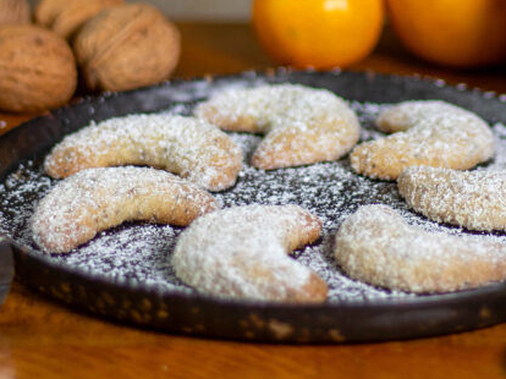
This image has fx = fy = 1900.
dist the walnut shell located at <126, 48> to the crescent cookie located at <150, 147> (centimeters)	10.3
dist the point at <154, 333> to the point at <300, 240> (centimeters)	5.9
dist the point at <265, 164> to the point at <14, 349> (centimeters)	14.6
farthest of the point at <154, 333> and the crescent cookie located at <150, 147>	crescent cookie located at <150, 147>
the walnut shell located at <126, 48> depth (centimeters)	78.5
